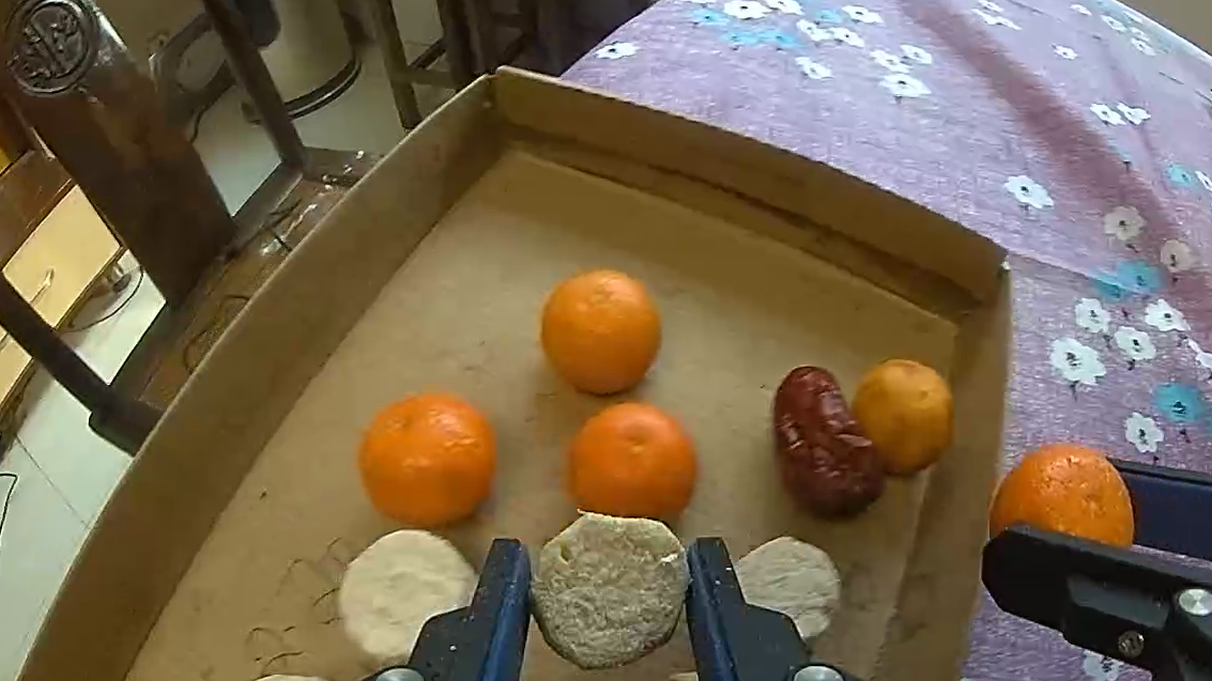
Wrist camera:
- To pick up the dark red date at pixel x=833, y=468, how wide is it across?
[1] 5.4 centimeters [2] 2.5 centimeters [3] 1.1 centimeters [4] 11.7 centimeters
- 2
